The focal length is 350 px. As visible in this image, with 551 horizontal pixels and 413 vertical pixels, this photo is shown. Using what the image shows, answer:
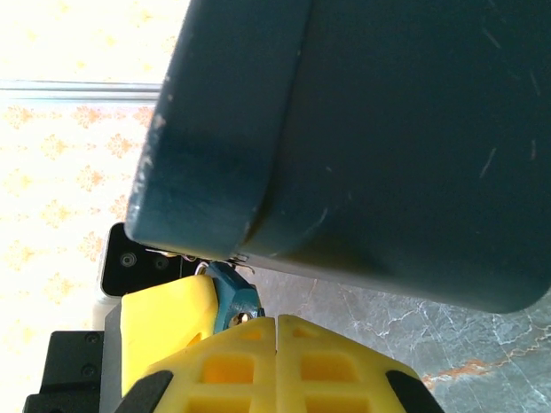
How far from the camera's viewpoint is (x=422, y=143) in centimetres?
6.4

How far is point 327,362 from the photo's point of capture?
7.3 cm

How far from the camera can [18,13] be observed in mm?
548

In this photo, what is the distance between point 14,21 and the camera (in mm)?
561

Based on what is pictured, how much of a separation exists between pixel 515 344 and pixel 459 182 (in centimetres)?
8.6

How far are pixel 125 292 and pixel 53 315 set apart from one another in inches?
22.46

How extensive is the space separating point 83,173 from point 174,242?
2.465ft

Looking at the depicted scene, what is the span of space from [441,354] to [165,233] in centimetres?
13.9

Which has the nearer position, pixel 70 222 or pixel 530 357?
pixel 530 357

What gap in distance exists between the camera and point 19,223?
652 millimetres

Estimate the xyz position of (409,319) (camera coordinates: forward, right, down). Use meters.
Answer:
(0.166, 0.064, 0.054)

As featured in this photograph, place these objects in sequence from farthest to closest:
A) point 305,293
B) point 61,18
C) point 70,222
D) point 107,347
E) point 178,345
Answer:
1. point 70,222
2. point 61,18
3. point 305,293
4. point 107,347
5. point 178,345

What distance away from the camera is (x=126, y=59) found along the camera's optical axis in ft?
2.253

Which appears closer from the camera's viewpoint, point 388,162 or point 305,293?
point 388,162

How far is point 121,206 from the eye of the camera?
0.716m

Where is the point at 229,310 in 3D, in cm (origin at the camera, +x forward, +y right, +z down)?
(10.9, -1.4, 3.3)

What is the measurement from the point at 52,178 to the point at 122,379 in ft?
2.342

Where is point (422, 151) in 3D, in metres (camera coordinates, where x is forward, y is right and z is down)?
(0.064, 0.027, -0.010)

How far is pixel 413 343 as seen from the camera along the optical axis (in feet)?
0.541

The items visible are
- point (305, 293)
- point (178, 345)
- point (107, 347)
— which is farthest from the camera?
point (305, 293)

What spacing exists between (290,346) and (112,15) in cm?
67.7

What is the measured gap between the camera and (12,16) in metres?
0.551

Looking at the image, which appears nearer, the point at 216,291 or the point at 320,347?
the point at 320,347
